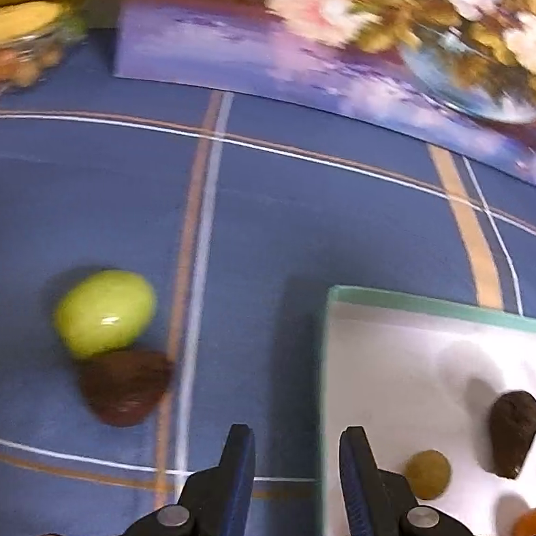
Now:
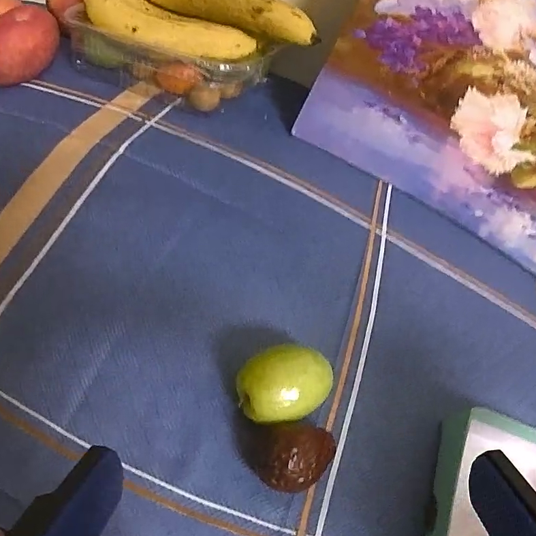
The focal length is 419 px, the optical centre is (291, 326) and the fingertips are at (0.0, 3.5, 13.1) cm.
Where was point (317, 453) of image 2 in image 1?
[144, 377]
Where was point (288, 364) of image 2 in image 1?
[101, 292]
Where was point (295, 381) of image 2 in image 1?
[113, 307]
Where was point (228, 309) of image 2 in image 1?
[58, 260]
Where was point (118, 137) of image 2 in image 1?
out of view
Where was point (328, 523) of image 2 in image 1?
[191, 453]
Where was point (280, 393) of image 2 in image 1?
[95, 323]
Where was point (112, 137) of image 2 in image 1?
out of view
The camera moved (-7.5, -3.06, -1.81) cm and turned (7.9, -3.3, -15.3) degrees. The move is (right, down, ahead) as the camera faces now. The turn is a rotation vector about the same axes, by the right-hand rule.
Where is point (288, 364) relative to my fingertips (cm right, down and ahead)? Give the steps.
In image 1: (101, 292)
Lens distortion: too large to triangulate
Depth ≈ 20.0 cm
Right of the camera = (x - centre x) · depth / focal length = (288 - 291) · 20.0 / 419 = -0.1 cm
Down from the camera = (y - centre y) · depth / focal length = (364 - 326) · 20.0 / 419 = 1.8 cm
Offset = (right, down, depth) - fingertips = (-0.1, 1.8, 20.0) - (0.0, 3.5, 13.1) = (-0.1, -1.7, 6.9) cm
Is that point where the fingertips would close? no
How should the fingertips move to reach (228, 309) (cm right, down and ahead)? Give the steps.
In image 1: (58, 260)
Lens distortion: too large to triangulate
Depth ≈ 23.7 cm
Right of the camera = (x - centre x) · depth / focal length = (228 - 291) · 23.7 / 419 = -3.6 cm
Down from the camera = (y - centre y) · depth / focal length = (309 - 326) · 23.7 / 419 = -1.0 cm
Offset = (right, down, depth) - fingertips = (-3.6, -1.0, 23.7) - (0.0, 3.5, 13.1) = (-3.6, -4.5, 10.6) cm
Is that point where the fingertips would close? no
